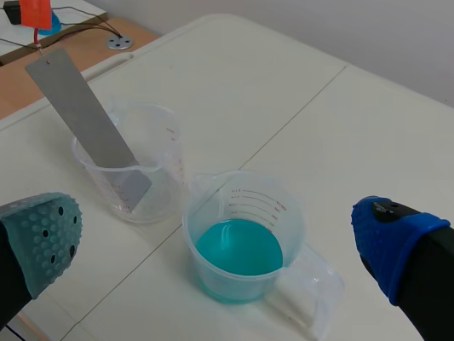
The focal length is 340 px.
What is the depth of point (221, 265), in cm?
30.1
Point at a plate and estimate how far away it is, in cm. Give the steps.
Position in the image: (81, 112)
Edges: (40, 57), (136, 203)
Size in the image = sqrt((136 - 40)^2 + (203 - 57)^2) = 175 px
Physical size: about 14.2 cm
Depth = focal length * physical size / size in the image = 340 * 14.2 / 175 = 27.6 cm
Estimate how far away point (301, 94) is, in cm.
49.1
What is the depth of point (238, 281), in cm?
24.9
